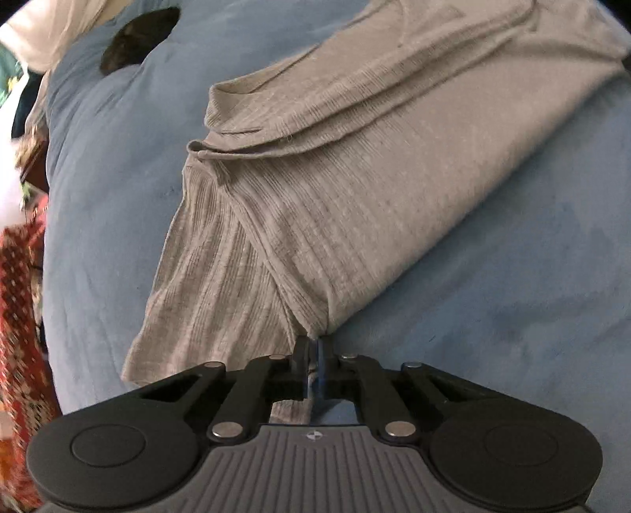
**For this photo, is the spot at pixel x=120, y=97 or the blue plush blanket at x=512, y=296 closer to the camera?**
the blue plush blanket at x=512, y=296

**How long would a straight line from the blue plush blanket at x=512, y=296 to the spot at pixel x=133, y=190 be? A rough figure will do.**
0.32 metres

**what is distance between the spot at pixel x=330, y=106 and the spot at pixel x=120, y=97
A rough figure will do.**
0.45 metres

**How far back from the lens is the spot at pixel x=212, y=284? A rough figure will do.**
0.17 metres

